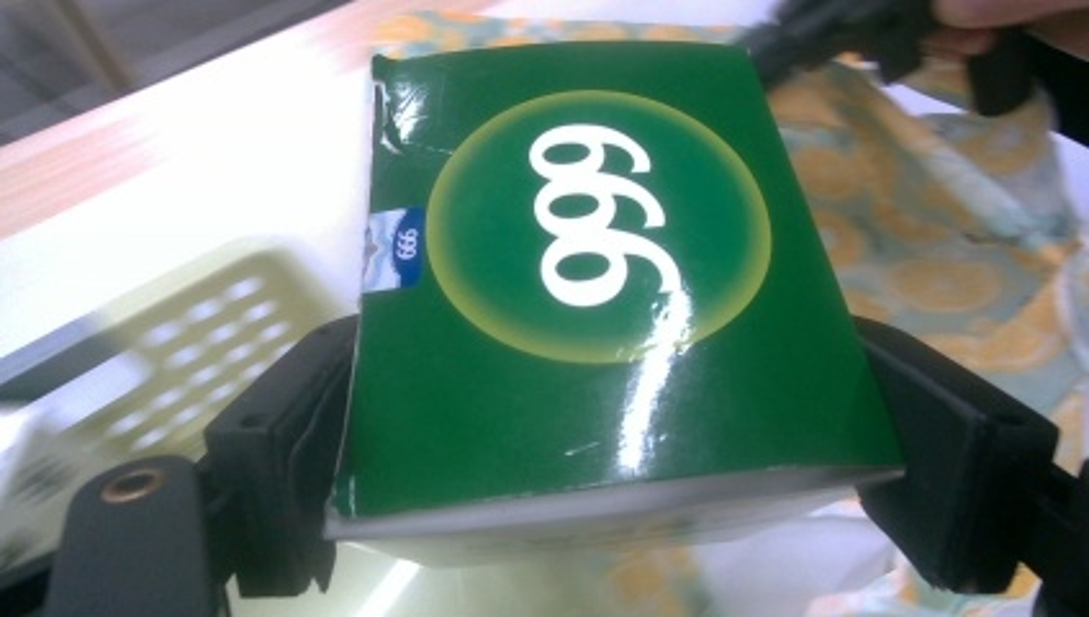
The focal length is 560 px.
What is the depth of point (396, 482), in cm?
6.4
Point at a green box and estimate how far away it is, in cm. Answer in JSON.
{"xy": [615, 392], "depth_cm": 6.8}
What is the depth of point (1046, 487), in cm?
6.0
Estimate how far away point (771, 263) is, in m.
0.08
